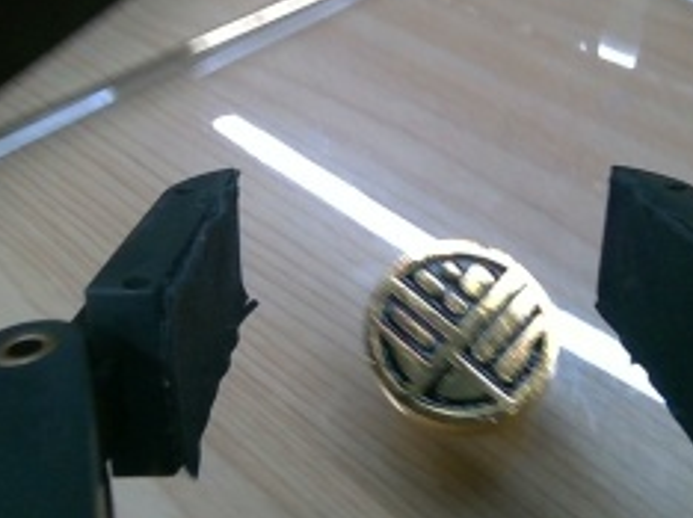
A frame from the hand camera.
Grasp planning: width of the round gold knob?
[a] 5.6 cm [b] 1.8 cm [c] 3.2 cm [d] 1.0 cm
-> [c] 3.2 cm
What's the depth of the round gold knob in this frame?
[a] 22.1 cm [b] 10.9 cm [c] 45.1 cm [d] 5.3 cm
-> [b] 10.9 cm
